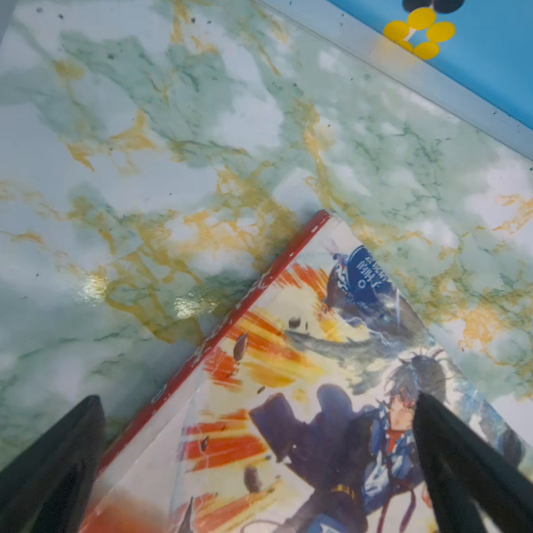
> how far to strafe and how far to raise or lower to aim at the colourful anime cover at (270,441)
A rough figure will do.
Shift it 7 millimetres right and 41 millimetres down.
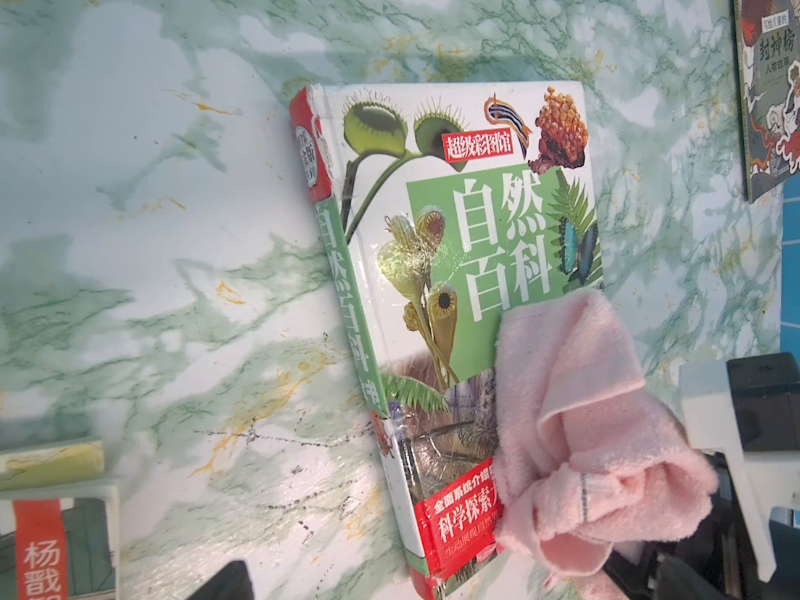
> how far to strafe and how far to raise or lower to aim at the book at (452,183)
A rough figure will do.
Shift it 4 millimetres right and 62 millimetres up.
